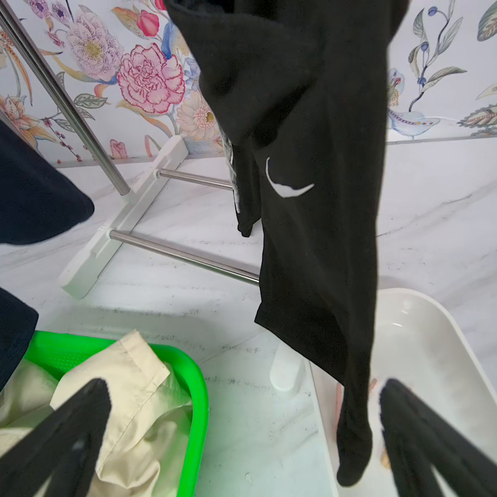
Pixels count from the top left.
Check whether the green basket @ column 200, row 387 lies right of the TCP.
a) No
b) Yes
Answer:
a)
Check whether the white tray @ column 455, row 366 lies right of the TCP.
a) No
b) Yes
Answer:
b)
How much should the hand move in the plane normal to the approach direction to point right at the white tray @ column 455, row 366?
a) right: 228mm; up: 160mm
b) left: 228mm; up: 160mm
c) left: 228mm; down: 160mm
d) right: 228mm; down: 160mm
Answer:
d)
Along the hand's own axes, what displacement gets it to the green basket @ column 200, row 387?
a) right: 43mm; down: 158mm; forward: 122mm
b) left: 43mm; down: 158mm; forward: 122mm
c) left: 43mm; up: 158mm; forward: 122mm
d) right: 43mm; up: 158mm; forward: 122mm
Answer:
b)
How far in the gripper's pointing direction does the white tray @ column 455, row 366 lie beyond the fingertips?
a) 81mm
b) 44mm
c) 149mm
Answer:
c)
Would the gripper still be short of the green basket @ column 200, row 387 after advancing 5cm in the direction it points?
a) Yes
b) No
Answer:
a)
